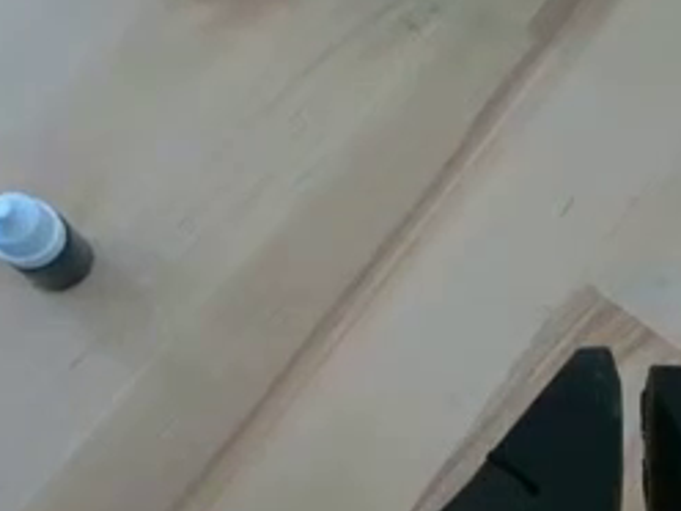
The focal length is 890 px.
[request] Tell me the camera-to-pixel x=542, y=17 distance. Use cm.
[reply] 31.5
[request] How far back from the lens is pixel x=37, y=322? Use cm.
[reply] 28.7
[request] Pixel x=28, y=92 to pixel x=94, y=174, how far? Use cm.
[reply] 3.5
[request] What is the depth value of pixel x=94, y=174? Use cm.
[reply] 30.0
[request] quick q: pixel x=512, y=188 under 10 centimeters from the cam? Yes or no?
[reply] No
